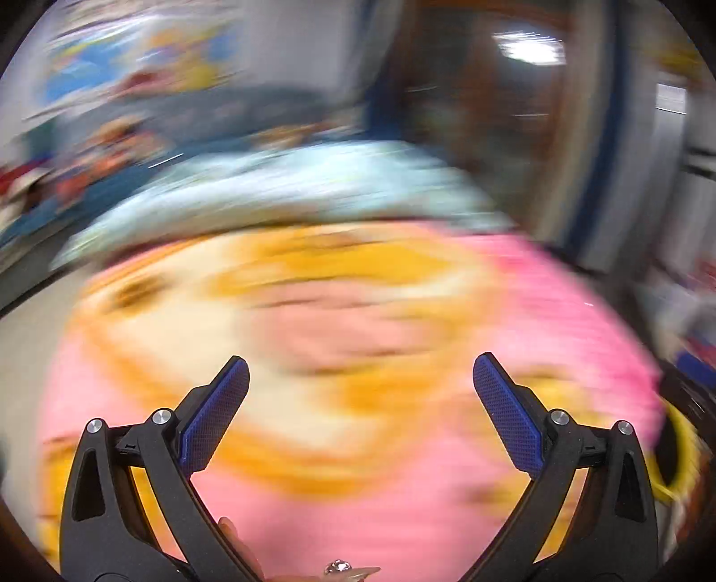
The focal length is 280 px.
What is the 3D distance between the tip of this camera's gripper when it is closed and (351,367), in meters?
0.099

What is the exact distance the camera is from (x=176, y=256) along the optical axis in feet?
1.043

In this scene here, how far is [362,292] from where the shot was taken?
306mm

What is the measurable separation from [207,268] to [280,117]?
2.598 m

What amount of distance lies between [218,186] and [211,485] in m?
0.388

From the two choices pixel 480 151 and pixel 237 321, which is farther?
pixel 480 151

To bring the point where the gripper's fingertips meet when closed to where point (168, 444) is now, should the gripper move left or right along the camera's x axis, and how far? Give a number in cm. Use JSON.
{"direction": "left", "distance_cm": 5.0}

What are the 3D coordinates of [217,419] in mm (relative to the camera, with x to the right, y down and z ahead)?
(-47, 45, 75)

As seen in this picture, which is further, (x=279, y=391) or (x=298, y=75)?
(x=298, y=75)

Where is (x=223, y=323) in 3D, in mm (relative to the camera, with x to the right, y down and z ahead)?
(-128, 36, 241)

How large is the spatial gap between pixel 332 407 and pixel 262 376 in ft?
0.203

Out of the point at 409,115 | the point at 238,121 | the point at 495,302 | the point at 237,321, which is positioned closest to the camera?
the point at 237,321

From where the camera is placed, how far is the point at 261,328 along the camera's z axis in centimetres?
24.4

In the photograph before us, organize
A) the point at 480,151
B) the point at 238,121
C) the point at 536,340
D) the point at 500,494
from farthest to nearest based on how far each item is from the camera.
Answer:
the point at 480,151, the point at 238,121, the point at 536,340, the point at 500,494

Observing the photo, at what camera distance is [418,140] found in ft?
8.195

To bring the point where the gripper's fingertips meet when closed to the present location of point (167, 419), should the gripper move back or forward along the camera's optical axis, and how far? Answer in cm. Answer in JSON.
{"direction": "back", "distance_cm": 7.2}

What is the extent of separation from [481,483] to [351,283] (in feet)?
0.798

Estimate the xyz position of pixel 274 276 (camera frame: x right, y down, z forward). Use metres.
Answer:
(-0.095, -0.010, 0.309)

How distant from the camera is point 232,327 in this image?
23.9 cm

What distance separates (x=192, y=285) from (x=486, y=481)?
1.121 feet

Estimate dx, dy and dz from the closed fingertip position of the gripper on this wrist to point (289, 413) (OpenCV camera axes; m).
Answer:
(-0.049, 0.059, 0.050)

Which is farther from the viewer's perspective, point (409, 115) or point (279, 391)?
point (409, 115)

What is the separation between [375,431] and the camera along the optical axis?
0.584 feet

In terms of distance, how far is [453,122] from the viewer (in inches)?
85.49

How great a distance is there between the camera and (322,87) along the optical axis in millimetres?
2617

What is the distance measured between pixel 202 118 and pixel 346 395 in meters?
2.445

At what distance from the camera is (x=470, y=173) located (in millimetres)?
2356
